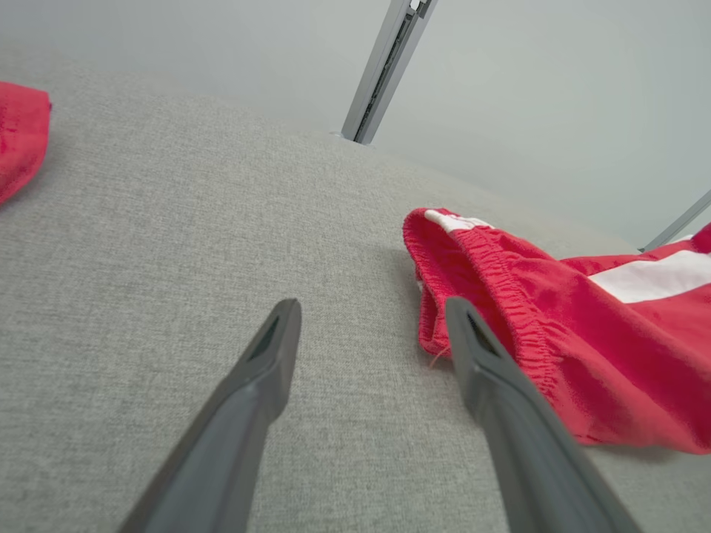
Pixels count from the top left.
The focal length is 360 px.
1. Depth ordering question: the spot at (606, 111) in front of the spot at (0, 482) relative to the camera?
no
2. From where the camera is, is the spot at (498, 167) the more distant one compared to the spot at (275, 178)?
yes
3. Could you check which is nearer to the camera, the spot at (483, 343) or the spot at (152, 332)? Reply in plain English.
The spot at (483, 343) is the nearer one.
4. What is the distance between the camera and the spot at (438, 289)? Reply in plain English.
Its depth is about 194 millimetres.
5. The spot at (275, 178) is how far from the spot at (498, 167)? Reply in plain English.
Just about 703 millimetres.
